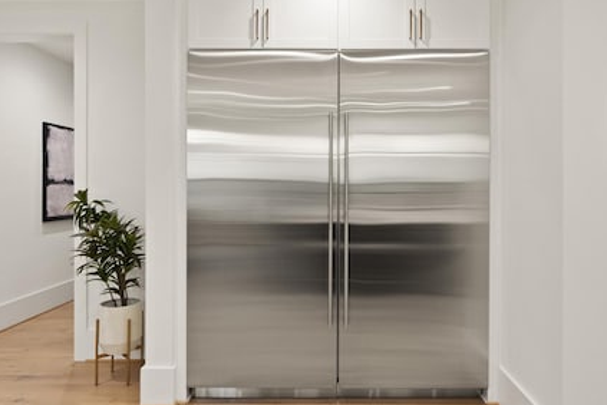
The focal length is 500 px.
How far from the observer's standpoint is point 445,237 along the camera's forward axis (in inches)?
114

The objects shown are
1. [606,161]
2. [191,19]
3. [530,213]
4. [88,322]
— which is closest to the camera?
[606,161]

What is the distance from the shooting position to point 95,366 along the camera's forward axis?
3476 millimetres

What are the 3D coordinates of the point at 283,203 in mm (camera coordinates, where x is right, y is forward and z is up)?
(-112, 2944, -2)

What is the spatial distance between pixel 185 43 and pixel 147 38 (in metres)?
0.22

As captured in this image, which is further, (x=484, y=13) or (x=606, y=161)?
(x=484, y=13)

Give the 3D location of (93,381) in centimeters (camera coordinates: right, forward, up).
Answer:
(-135, 342, -116)

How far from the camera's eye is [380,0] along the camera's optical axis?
9.42ft

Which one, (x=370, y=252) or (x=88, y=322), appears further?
(x=88, y=322)

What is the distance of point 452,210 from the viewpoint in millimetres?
2890

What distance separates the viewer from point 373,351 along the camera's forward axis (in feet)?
9.74

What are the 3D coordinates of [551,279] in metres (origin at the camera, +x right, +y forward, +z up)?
(1.15, 2.25, -0.35)

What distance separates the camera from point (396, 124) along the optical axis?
2.88m

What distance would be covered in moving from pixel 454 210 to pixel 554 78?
3.16 feet

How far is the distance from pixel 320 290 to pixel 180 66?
155 cm

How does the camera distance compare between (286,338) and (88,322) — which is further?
(88,322)

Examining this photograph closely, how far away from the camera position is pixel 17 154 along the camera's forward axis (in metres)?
4.92

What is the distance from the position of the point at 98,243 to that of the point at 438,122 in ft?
7.39

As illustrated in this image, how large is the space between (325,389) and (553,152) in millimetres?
1859

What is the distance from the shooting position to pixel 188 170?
9.75 feet

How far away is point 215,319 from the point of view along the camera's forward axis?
3.02m

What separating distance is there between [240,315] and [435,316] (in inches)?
45.1

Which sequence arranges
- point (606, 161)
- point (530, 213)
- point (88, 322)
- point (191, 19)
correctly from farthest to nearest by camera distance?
point (88, 322) > point (191, 19) > point (530, 213) > point (606, 161)
